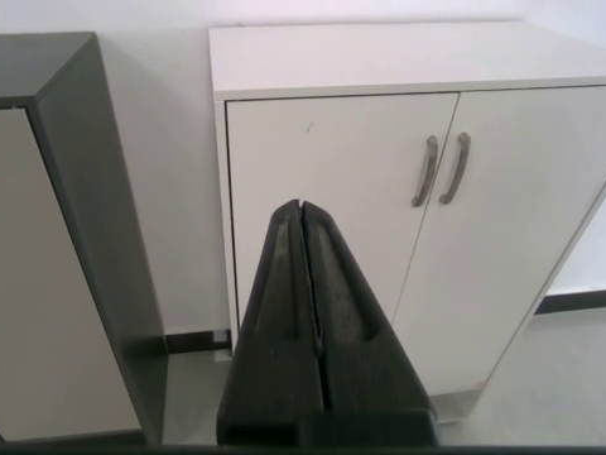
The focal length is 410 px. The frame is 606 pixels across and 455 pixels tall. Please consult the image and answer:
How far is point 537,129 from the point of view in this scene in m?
0.487

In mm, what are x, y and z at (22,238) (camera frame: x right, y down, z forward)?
(-306, 12, 431)

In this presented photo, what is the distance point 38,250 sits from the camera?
444mm

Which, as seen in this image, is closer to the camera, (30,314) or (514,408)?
(30,314)

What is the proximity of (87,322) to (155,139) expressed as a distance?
31.5 centimetres

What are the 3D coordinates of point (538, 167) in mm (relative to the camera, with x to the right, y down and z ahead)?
(276, -71, 521)

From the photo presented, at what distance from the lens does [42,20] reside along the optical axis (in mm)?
548

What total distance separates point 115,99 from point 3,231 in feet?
0.961

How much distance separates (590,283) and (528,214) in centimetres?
86.5

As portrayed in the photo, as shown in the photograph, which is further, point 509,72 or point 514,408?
point 514,408

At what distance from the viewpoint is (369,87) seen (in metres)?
0.411

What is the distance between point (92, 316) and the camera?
0.527 metres

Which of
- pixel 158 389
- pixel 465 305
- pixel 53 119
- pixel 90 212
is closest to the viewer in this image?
pixel 53 119

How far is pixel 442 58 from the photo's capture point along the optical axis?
1.634ft

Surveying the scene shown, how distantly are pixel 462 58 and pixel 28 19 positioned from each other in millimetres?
564

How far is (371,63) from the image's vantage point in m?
0.467

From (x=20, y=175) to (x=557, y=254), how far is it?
2.252 feet

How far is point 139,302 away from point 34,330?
21.4cm

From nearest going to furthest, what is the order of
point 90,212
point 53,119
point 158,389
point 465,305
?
point 53,119 < point 90,212 < point 465,305 < point 158,389

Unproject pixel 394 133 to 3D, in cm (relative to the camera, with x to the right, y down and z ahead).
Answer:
(9.4, -9.8, 44.9)

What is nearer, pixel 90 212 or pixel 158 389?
pixel 90 212

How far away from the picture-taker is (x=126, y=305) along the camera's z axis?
2.118 feet

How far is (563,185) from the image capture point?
54.8 centimetres
